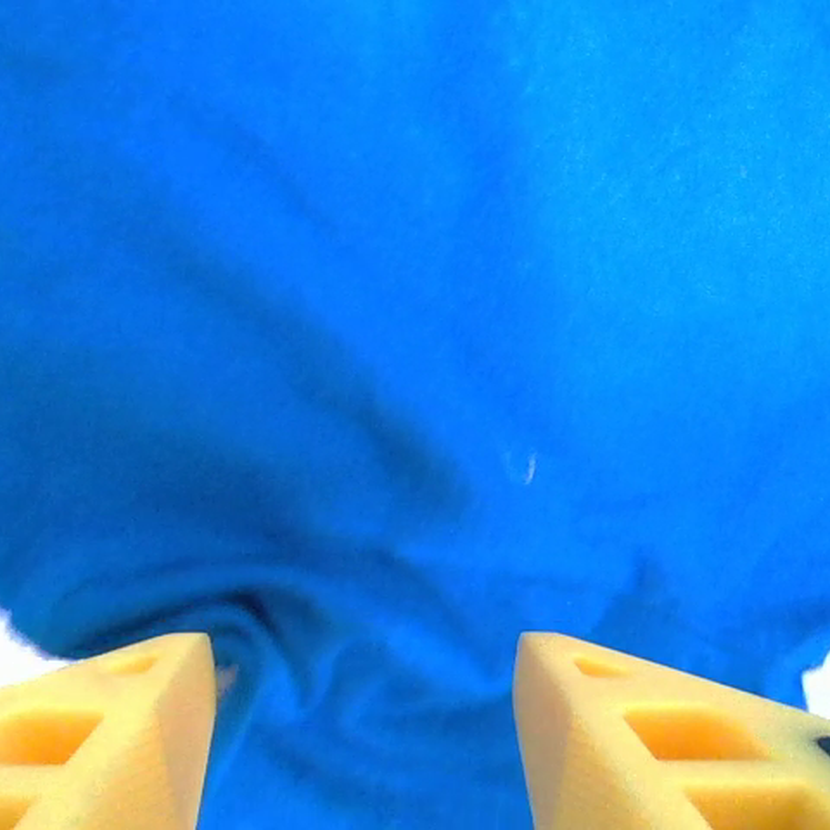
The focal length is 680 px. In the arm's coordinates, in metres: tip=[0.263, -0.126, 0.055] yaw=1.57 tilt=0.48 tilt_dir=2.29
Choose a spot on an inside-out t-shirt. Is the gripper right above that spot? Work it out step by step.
Inside-out t-shirt: at (398, 260)
Spot straight below the gripper: (288, 573)
Offset right in the image ≈ 0.022 m
Offset up in the image ≈ 0.059 m
Image right, in the arm's axes = (cos(yaw), sin(yaw)) = (cos(1.57), sin(1.57)) = (0.001, 1.000)
Image up, in the arm's axes = (-sin(yaw), cos(yaw)) = (-1.000, 0.001)
Move = offset right · image right + offset up · image up = 0.022 · (0.001, 1.000) + 0.059 · (-1.000, 0.001) = (-0.059, 0.022) m
New position = tip + move = (0.263, -0.126) + (-0.059, 0.022) = (0.204, -0.104) m
Length of the move = √((-0.059)² + 0.022²) = 0.063 m
Lined up (within 0.02 m)? 0.063 ≥ 0.02, so no
